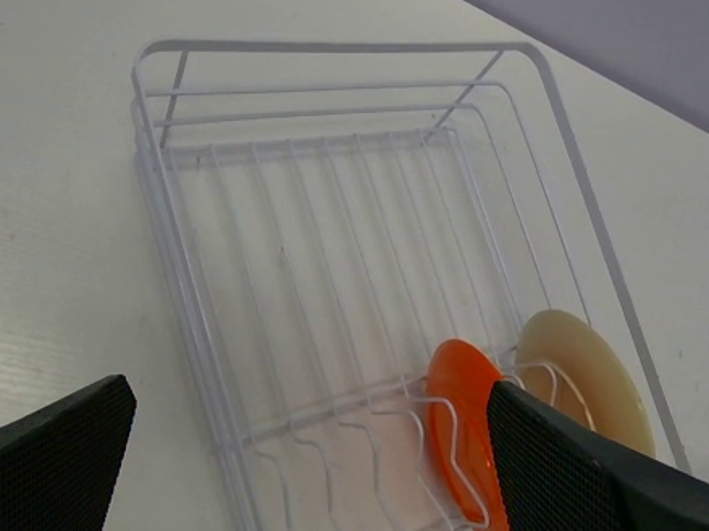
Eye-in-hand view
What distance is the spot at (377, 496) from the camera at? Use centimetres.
It's roughly 42.6 centimetres from the lens.
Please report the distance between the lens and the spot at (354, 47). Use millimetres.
514 millimetres.
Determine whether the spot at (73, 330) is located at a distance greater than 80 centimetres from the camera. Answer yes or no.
No.
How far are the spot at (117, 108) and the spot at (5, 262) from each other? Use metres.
Looks like 0.127 metres.
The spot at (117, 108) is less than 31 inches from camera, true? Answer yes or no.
Yes.
